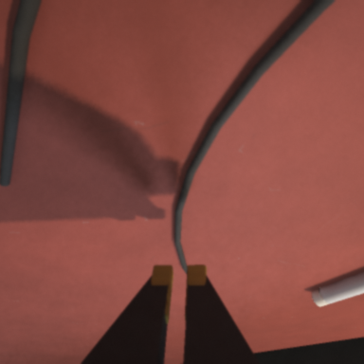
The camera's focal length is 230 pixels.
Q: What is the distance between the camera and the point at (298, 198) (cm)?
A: It's roughly 10.8 centimetres from the lens.
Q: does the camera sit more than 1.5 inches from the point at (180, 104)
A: yes
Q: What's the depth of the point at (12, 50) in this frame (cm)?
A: The camera is 6.4 centimetres from the point at (12, 50).
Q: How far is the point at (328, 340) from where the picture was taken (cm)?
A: 34.8 centimetres from the camera.
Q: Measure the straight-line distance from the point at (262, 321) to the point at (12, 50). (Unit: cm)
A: I get 31.5 centimetres.
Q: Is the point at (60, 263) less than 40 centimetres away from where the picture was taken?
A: yes
